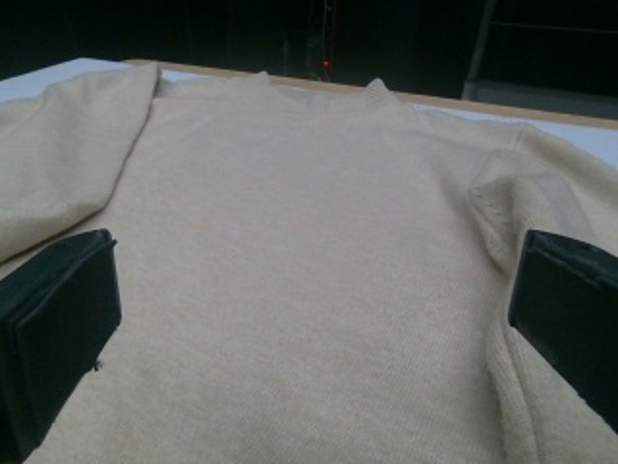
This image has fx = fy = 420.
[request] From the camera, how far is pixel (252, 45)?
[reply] 1.611 m
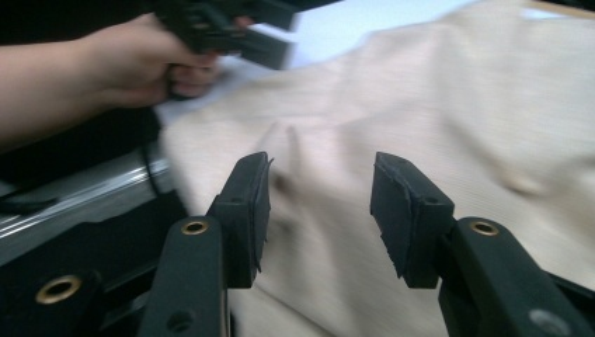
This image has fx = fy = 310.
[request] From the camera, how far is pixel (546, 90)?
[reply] 0.266 m
